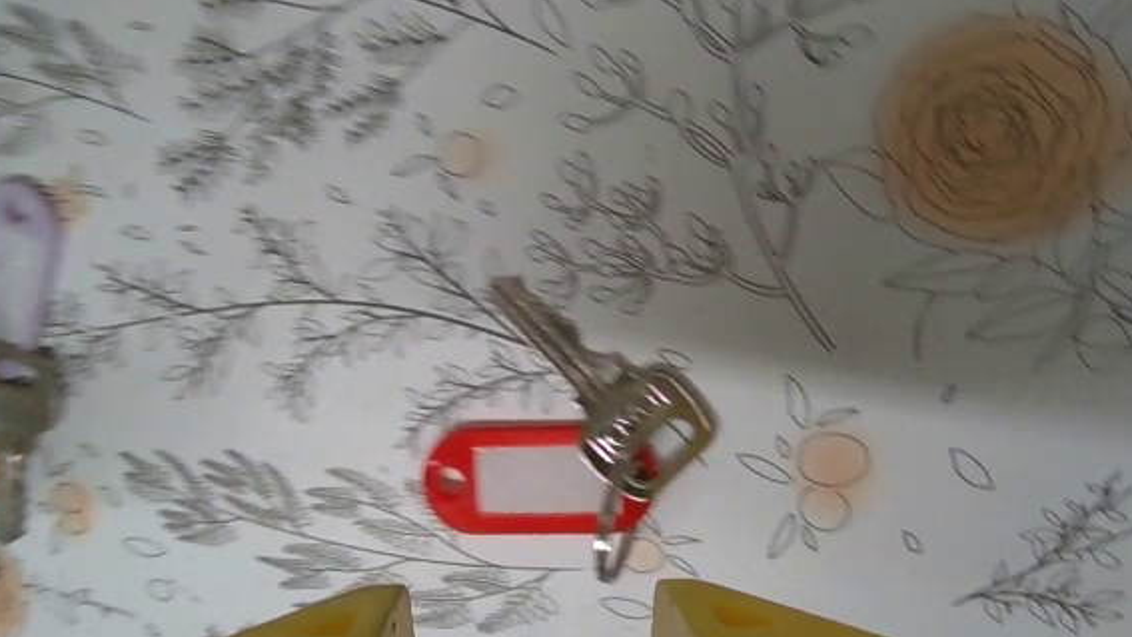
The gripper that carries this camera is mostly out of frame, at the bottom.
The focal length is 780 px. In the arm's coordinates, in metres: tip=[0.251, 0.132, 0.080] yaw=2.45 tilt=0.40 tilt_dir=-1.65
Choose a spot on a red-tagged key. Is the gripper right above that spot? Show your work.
Red-tagged key: pixel (528, 484)
Spot straight below the gripper: (606, 457)
Offset right in the picture: about -0.016 m
Offset up in the picture: about -0.007 m
Picture right, in the arm's axes = (cos(yaw), sin(yaw)) = (cos(2.45), sin(2.45)) = (-0.770, 0.638)
Picture up, in the arm's axes = (-sin(yaw), cos(yaw)) = (-0.638, -0.770)
Move = offset right * picture right + offset up * picture up = -0.016 * (-0.770, 0.638) + (-0.007) * (-0.638, -0.770) = (0.017, -0.005) m
New position = tip + move = (0.251, 0.132) + (0.017, -0.005) = (0.268, 0.127) m
Distance to move = sqrt(0.017^2 + (-0.005)^2) = 0.018 m
Lined up (within 0.02 m)? 0.018 < 0.02, so yes
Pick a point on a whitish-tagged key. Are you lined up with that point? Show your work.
Whitish-tagged key: pixel (2, 270)
Spot straight below the gripper: (606, 457)
Offset right in the picture: about -0.145 m
Offset up in the picture: about 0.038 m
Picture right, in the arm's axes = (cos(yaw), sin(yaw)) = (cos(2.45), sin(2.45)) = (-0.770, 0.638)
Picture up, in the arm's axes = (-sin(yaw), cos(yaw)) = (-0.638, -0.770)
Move = offset right * picture right + offset up * picture up = -0.145 * (-0.770, 0.638) + 0.038 * (-0.638, -0.770) = (0.087, -0.122) m
New position = tip + move = (0.251, 0.132) + (0.087, -0.122) = (0.338, 0.010) m
Distance to move = sqrt(0.087^2 + (-0.122)^2) = 0.150 m
Lined up (within 0.02 m)? 0.150 >= 0.02, so no
